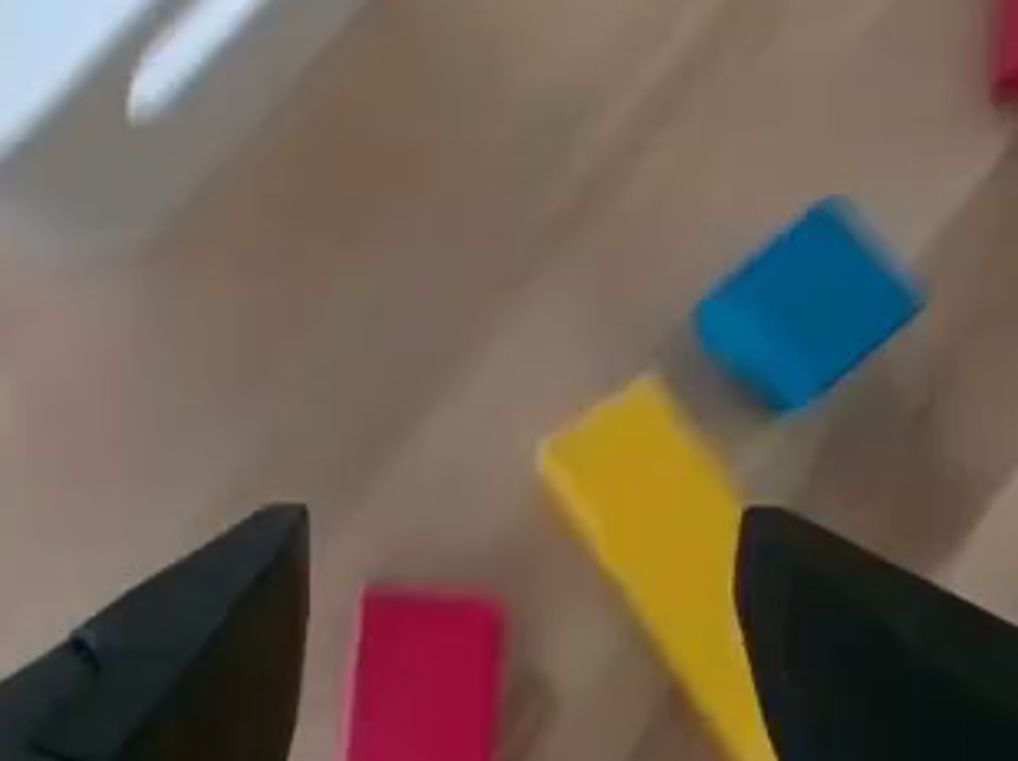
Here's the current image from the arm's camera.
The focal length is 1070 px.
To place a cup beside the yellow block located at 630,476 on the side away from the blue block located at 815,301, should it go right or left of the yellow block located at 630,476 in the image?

left

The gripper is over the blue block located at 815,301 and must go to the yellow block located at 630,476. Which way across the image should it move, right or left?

left

